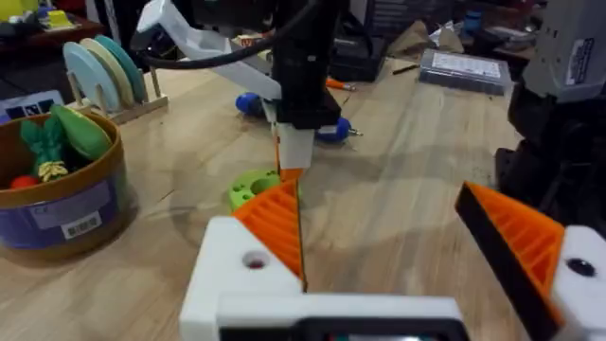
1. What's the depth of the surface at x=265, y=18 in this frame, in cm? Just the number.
29.7
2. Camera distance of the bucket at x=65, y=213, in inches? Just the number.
11.9
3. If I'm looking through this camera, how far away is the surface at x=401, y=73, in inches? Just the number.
33.4
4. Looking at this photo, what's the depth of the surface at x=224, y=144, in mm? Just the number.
532
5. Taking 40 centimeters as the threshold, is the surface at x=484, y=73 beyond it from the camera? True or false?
True.
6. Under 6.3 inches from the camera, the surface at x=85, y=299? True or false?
False.
